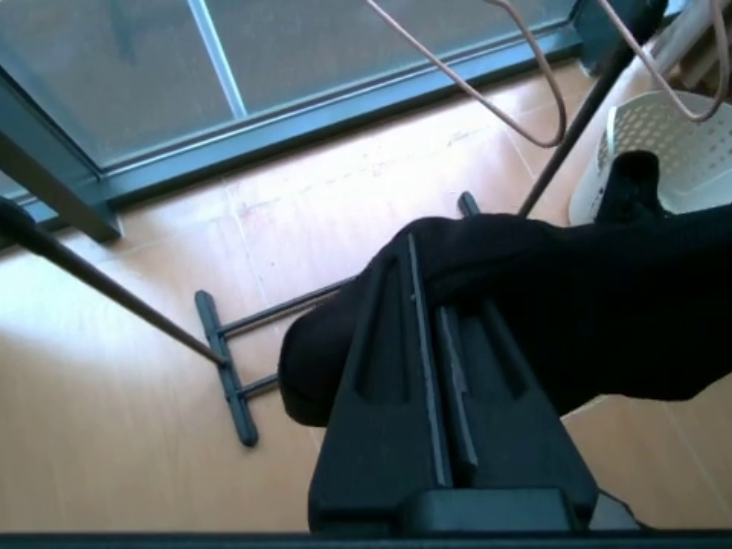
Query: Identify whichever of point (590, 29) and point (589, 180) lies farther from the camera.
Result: point (590, 29)
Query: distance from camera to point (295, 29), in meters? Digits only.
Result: 1.17
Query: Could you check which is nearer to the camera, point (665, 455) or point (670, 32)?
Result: point (665, 455)
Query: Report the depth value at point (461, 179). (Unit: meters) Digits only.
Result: 1.38
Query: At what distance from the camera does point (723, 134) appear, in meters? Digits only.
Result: 1.12
